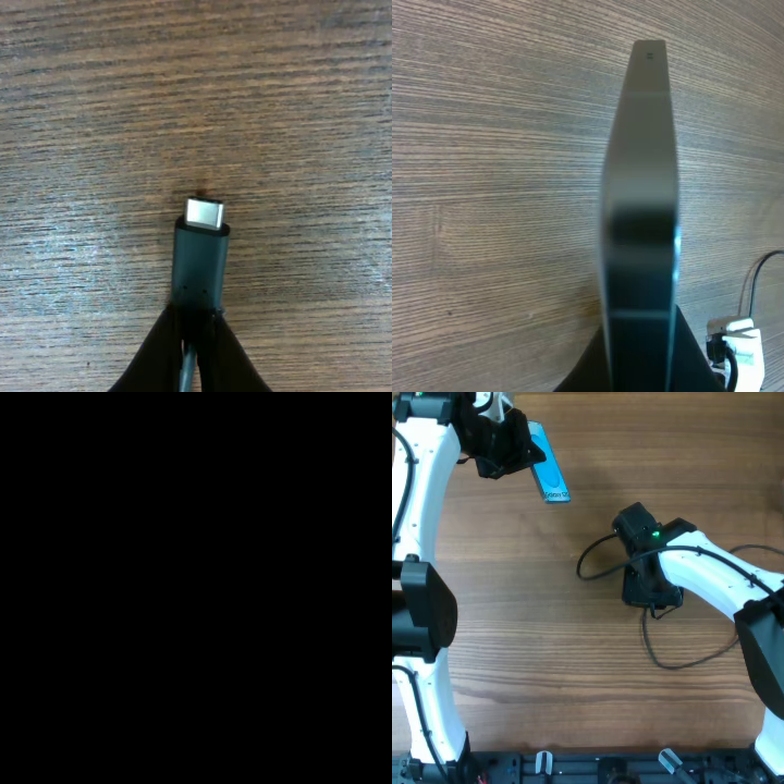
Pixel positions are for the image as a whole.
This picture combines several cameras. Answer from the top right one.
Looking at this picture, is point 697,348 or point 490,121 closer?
point 697,348

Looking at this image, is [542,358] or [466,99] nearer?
[466,99]

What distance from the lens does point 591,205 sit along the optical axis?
292 mm

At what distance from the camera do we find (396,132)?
0.219 meters

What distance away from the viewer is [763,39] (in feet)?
1.138

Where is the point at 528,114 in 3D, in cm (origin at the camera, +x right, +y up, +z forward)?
(-4.0, 5.6, 25.1)

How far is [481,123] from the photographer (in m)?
0.239

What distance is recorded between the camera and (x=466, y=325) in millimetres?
265

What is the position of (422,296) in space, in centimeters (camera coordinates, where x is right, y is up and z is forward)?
(-10.5, -6.5, 24.6)

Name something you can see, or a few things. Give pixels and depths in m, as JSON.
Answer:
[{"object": "phone", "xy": [644, 207], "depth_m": 0.045}]

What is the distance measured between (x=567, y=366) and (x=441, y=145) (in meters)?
0.213

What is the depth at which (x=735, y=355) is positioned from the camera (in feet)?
0.913

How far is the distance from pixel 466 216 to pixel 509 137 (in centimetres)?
6.0

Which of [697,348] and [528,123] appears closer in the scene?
[697,348]

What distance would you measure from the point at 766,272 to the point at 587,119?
34.6 centimetres

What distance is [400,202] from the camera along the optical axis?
228mm

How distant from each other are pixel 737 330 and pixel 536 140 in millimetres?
230

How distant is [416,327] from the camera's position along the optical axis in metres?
0.249
